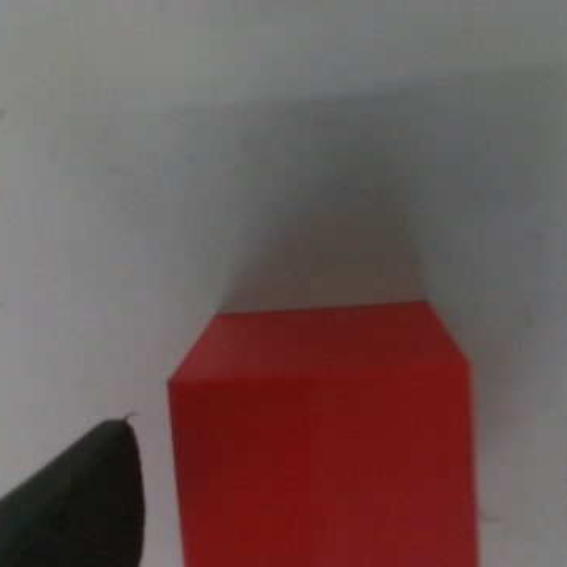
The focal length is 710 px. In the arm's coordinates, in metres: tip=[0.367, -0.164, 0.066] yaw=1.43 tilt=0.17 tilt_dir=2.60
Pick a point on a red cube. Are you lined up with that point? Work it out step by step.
Red cube: at (320, 394)
Spot straight below the gripper: (357, 464)
Gap right in the image ~ -0.006 m
Gap up in the image ~ 0.012 m
Image right, in the arm's axes = (cos(yaw), sin(yaw)) = (cos(1.43), sin(1.43)) = (0.140, 0.990)
Image up, in the arm's axes = (-sin(yaw), cos(yaw)) = (-0.990, 0.140)
Move = gap right * image right + gap up * image up = -0.006 * (0.140, 0.990) + 0.012 * (-0.990, 0.140) = (-0.013, -0.004) m
Goal = tip + move = (0.367, -0.164) + (-0.013, -0.004) = (0.354, -0.168) m
Distance to move = sqrt((-0.013)**2 + (-0.004)**2) = 0.014 m
Lined up (within 0.02 m)? 0.014 < 0.02, so yes
